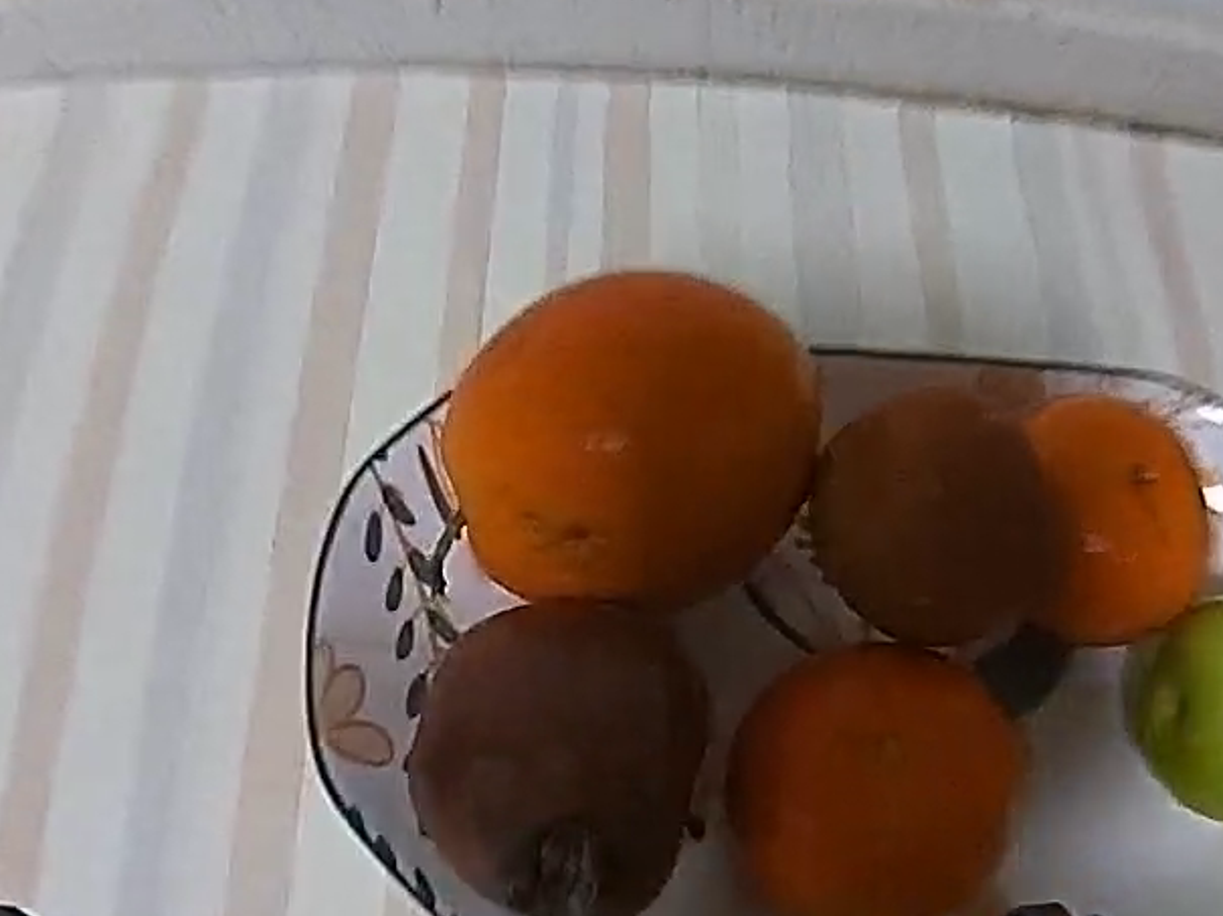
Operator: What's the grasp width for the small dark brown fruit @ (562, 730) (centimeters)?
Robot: 5.4 cm
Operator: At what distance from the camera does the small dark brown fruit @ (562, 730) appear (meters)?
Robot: 0.227 m
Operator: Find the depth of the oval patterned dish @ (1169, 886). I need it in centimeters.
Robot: 26.4 cm
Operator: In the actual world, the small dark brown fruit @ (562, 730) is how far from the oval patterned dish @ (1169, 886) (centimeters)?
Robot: 16.2 cm
